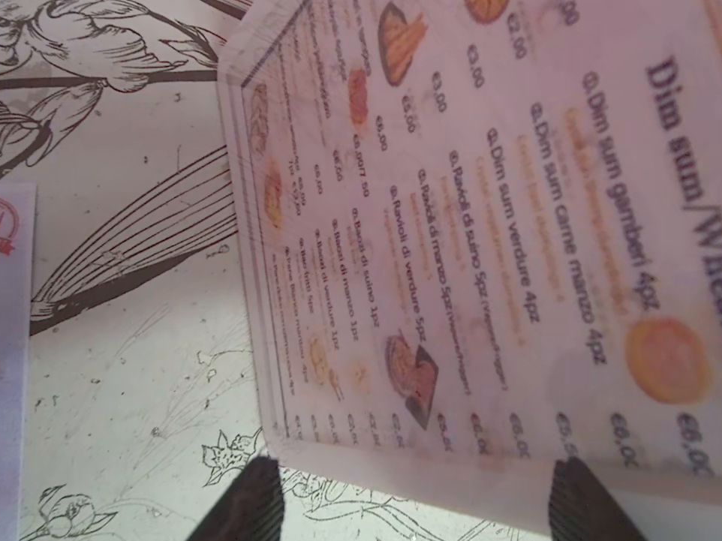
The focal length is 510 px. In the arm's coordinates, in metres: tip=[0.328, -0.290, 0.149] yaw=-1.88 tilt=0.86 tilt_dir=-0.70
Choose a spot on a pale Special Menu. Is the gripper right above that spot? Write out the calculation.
Pale Special Menu: at (588, 239)
Where the gripper would land: (311, 435)
Offset right in the picture ≈ 0.023 m
Offset up in the picture ≈ 0.042 m
Picture right, in the arm's axes = (cos(yaw), sin(yaw)) = (cos(-1.88), sin(-1.88)) = (-0.304, -0.953)
Picture up, in the arm's axes = (-sin(yaw), cos(yaw)) = (0.953, -0.304)
Move = offset right · picture right + offset up · picture up = 0.023 · (-0.304, -0.953) + 0.042 · (0.953, -0.304) = (0.033, -0.035) m
Goal = tip + move = (0.328, -0.290) + (0.033, -0.035) = (0.361, -0.325) m
Length of the move = √(0.033² + (-0.035)²) = 0.048 m
Lined up (within 0.02 m)? 0.048 ≥ 0.02, so no
